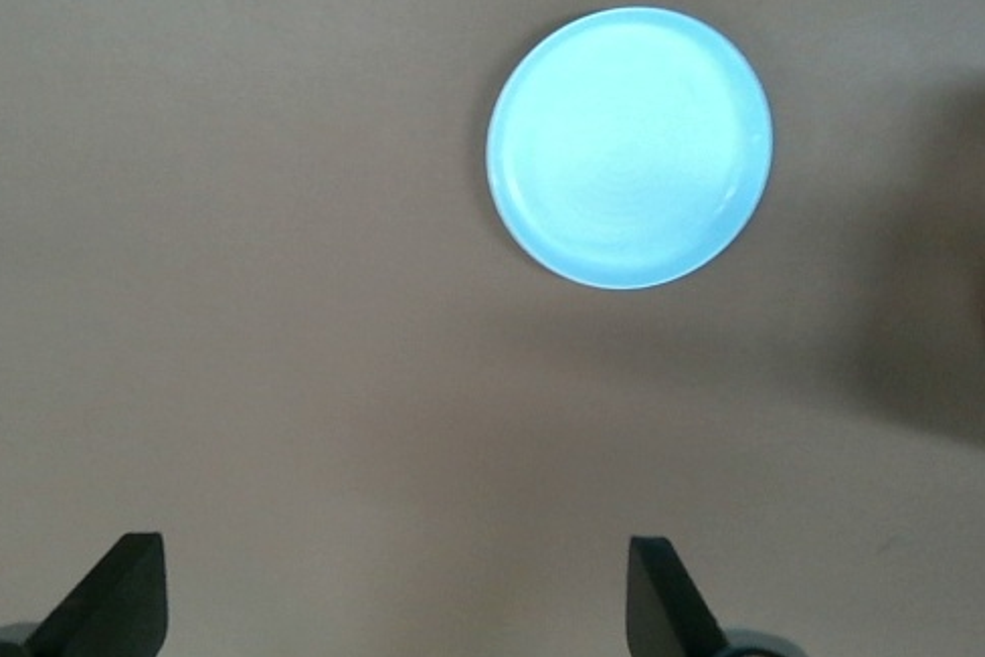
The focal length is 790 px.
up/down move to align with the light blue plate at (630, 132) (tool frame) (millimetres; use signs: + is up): +132
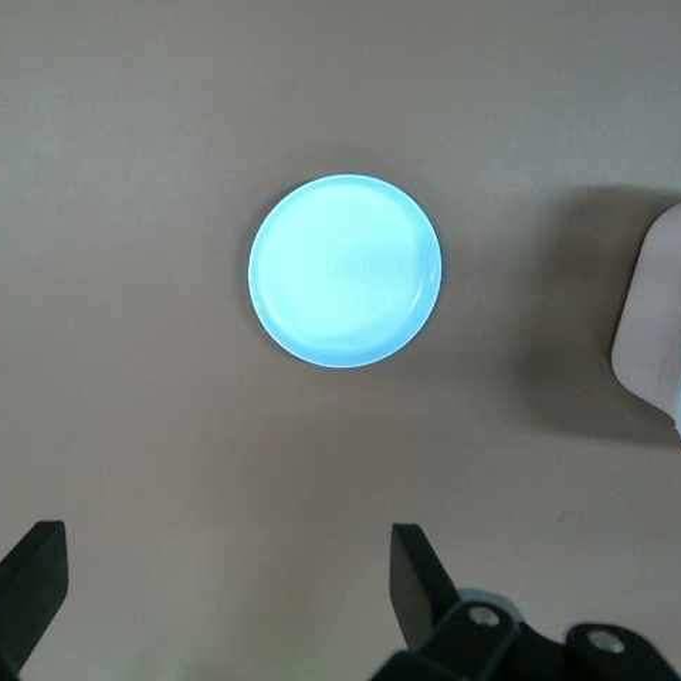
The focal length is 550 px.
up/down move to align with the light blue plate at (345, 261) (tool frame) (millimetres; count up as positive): +112
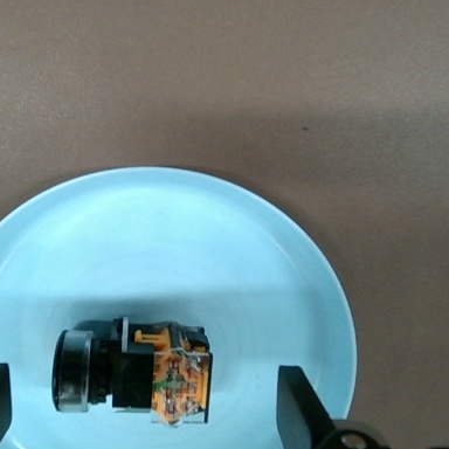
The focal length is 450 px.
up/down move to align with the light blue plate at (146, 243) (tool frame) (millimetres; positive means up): +47
